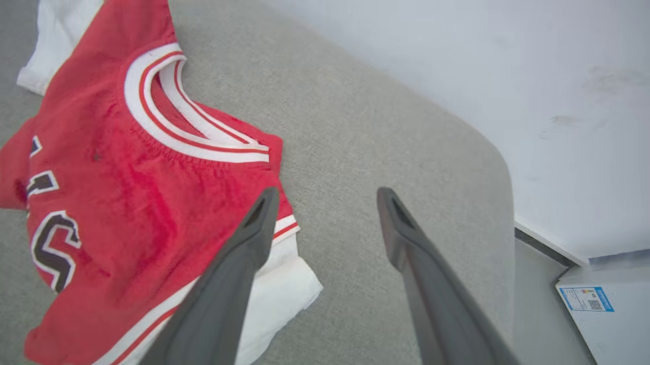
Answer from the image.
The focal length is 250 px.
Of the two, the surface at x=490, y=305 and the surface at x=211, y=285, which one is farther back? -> The surface at x=490, y=305
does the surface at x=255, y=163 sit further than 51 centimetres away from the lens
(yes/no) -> No
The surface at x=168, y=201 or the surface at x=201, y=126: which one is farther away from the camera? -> The surface at x=201, y=126
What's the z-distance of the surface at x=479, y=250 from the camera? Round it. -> 29 centimetres
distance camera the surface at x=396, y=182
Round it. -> 28 centimetres
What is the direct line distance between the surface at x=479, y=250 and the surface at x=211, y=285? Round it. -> 31 centimetres
